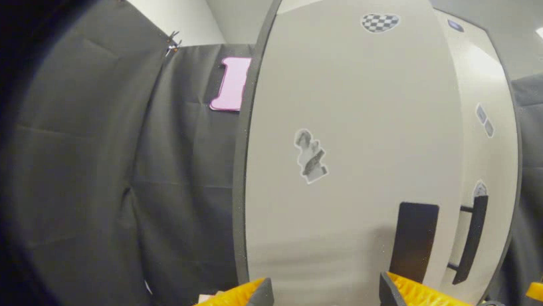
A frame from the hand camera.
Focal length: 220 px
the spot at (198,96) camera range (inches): 36.8
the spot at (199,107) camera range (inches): 36.3
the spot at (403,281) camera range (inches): 3.9
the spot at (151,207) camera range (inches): 29.6
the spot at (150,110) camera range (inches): 33.9
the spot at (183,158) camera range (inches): 33.1
